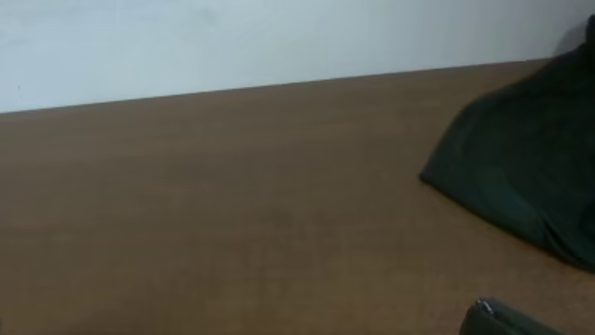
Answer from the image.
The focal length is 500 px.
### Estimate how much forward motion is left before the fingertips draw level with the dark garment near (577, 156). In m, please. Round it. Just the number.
0.29

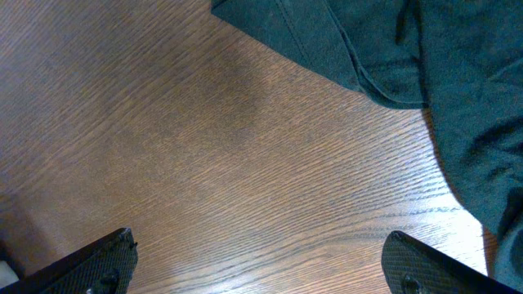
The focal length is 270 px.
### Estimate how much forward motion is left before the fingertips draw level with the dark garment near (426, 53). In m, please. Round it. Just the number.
0.09

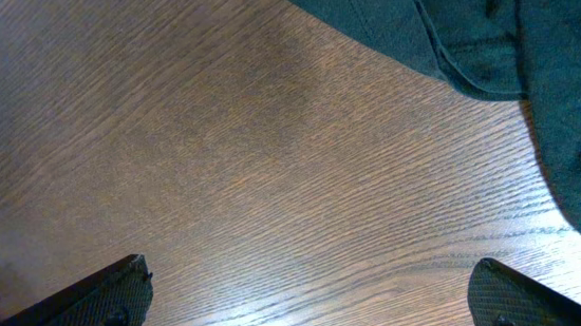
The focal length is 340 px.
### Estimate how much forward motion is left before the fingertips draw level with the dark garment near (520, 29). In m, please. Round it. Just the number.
0.09

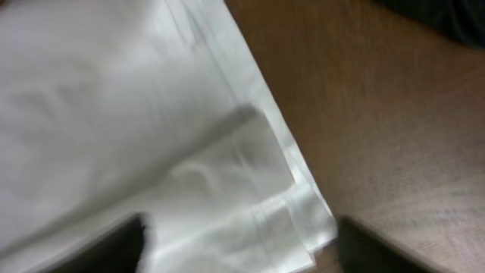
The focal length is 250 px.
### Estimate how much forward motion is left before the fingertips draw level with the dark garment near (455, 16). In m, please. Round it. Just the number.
0.07

